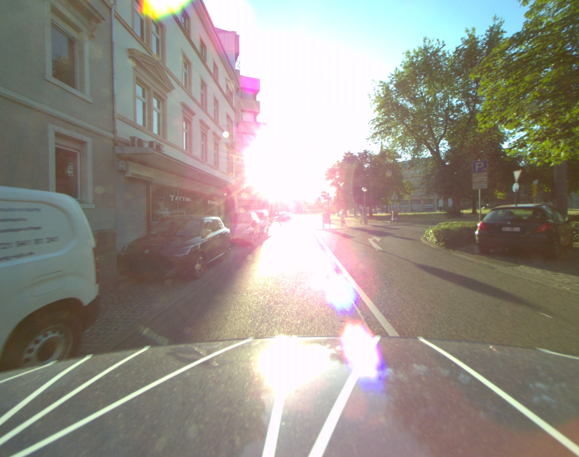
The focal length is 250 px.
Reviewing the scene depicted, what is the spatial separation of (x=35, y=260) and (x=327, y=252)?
8.43 meters

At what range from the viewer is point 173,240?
6.13 meters

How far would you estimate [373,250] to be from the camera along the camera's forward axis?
984cm

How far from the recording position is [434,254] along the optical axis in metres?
8.41

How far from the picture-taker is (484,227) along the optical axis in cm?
724

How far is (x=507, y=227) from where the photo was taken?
6.73 m

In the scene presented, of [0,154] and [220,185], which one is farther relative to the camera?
[220,185]

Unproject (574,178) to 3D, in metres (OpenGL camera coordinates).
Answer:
(30.52, 5.35, -25.29)

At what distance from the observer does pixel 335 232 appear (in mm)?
18247

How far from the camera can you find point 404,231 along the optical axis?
16.9m

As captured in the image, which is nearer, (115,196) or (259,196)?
(115,196)

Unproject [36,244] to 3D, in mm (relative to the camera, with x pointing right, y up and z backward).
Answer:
(-2280, -138, -2281)

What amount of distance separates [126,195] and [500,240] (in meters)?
13.0

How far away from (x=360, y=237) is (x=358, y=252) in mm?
5205

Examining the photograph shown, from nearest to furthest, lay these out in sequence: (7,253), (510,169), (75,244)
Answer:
(7,253)
(75,244)
(510,169)

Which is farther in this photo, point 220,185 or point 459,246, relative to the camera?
point 220,185

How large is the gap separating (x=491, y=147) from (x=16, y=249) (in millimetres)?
39993

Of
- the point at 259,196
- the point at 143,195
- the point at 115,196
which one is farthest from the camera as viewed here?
the point at 259,196

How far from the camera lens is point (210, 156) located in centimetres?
1890

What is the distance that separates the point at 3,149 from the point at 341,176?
57375mm

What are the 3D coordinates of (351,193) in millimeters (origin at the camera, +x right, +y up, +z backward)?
(14474, 8188, -56767)

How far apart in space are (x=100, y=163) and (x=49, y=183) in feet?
6.54

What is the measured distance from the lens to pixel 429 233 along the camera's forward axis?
10.7 m
